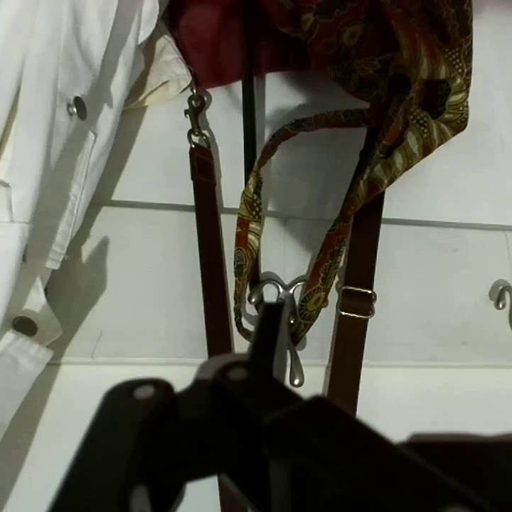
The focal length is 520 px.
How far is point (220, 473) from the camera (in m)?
0.12
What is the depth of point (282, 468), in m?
0.10
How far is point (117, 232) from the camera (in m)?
0.46
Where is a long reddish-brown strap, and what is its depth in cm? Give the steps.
Pixel: (359, 284)
Endpoints: (338, 300), (373, 305)
Span in pixels = √((373 − 338)² + (305 − 300)²) = 35 px
Actual span ≈ 3.0 cm
Distance from the camera = focal length × actual span / span in pixels = 520 × 3.0 / 35 = 44.6 cm
